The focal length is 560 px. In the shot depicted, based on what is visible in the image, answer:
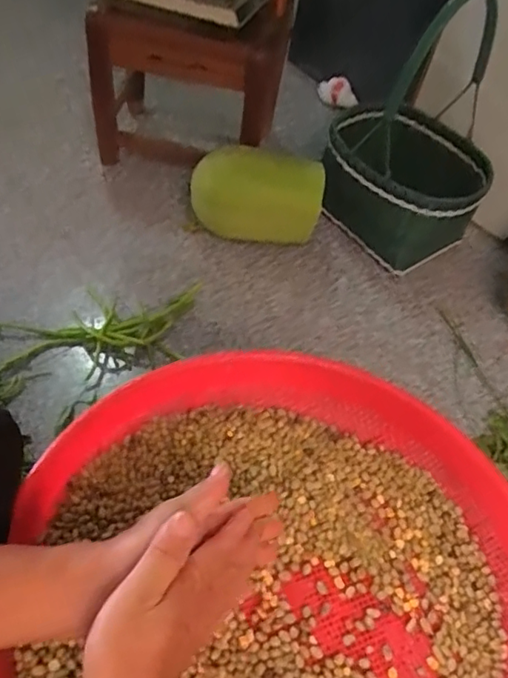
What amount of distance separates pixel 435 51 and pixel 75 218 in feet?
2.470

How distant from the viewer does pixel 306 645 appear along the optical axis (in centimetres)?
46.6

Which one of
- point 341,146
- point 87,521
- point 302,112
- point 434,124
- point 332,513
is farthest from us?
point 302,112

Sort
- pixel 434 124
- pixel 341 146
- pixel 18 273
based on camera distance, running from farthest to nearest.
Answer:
pixel 434 124, pixel 341 146, pixel 18 273

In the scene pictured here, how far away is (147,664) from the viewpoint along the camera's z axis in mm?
307

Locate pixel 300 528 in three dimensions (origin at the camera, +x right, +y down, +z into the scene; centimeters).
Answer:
(4.4, 18.0, 52.4)

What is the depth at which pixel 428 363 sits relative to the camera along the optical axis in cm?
101.6

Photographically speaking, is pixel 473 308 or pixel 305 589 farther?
pixel 473 308

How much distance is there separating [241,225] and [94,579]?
2.710ft

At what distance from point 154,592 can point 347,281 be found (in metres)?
0.867

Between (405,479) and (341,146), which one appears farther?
(341,146)

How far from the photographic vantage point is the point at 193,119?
1297 millimetres

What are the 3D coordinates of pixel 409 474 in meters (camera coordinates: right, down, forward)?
(0.163, 0.142, 0.586)

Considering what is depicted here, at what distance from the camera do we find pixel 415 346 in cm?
103.7

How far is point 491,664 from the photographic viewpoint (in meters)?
0.476

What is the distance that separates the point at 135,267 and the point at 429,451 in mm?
661

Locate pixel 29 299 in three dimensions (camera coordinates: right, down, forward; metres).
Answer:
(-0.395, -0.069, 0.987)

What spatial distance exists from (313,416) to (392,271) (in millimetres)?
597

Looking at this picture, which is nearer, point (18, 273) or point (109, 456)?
point (109, 456)

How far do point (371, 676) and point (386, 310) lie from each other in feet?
2.367

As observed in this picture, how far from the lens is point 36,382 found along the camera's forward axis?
2.933 ft

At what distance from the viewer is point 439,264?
1.166m

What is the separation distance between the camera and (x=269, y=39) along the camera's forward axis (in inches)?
43.89
